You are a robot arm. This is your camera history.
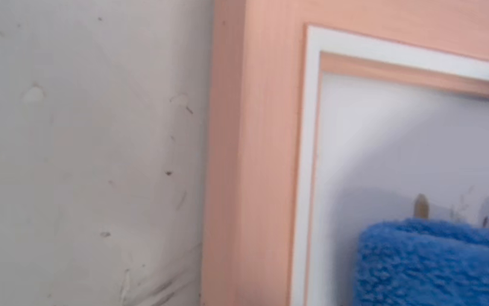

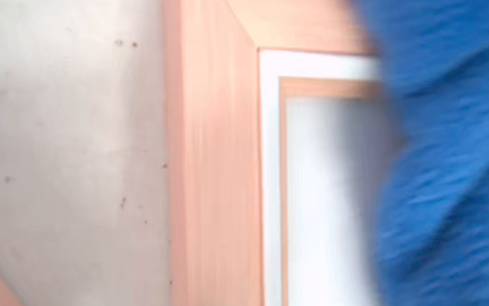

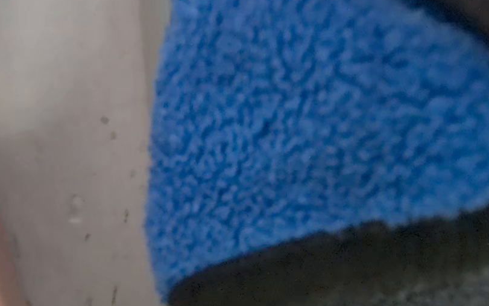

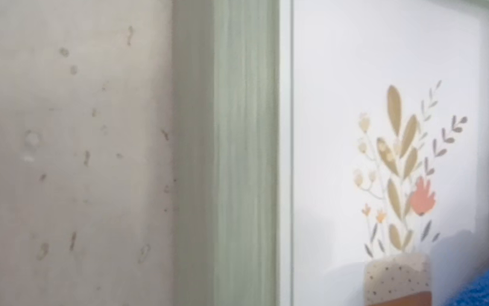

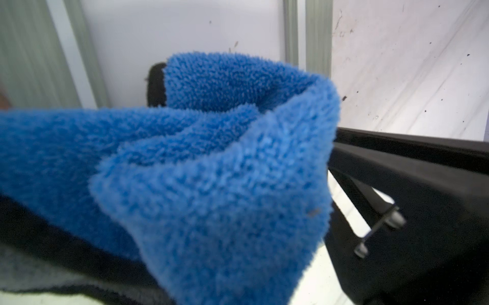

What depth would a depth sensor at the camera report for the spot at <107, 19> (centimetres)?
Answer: 7.4
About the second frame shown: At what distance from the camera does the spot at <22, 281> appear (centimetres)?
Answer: 8.5
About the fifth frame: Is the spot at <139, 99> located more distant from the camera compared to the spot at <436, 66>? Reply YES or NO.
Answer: NO
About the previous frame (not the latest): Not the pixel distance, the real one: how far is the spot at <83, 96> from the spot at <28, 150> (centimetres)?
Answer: 1.5
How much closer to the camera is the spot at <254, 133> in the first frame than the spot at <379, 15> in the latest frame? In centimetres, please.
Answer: 3.3
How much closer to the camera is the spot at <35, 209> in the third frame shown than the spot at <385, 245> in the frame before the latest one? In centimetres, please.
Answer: 4.0
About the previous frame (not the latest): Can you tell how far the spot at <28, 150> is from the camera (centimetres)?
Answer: 8.1
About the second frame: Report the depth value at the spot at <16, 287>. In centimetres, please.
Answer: 8.5
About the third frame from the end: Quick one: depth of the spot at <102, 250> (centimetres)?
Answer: 8.9
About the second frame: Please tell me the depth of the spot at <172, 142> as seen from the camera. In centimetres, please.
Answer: 9.0
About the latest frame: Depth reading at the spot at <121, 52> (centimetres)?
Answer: 7.9
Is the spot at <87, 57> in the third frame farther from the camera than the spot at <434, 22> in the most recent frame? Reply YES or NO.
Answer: NO
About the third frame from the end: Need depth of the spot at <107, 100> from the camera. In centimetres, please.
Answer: 9.3
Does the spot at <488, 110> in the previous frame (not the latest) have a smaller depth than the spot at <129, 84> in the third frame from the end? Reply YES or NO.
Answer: NO
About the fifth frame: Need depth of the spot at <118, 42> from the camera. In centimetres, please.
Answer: 7.7
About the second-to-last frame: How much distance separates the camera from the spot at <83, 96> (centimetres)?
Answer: 8.7
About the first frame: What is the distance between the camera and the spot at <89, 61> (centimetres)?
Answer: 9.8
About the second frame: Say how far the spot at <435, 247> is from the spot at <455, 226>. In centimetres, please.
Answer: 0.6
